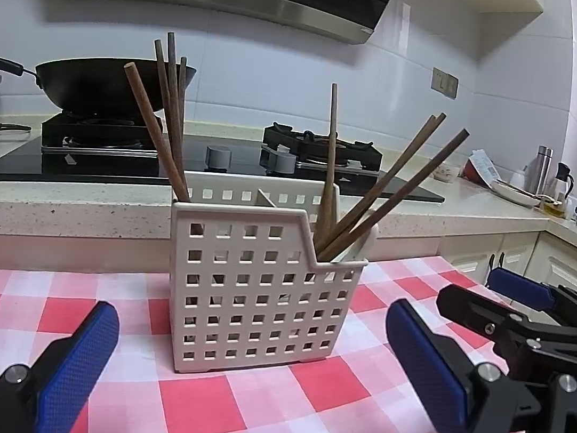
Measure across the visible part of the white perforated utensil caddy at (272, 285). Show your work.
True span ≈ 16.1 cm
Edge pixels: (272, 364), (274, 177)
Span in pixels = √((274 - 272)² + (364 - 177)²) = 187 px
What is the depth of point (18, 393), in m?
0.060
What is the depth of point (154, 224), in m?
0.335
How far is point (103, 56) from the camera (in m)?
0.745
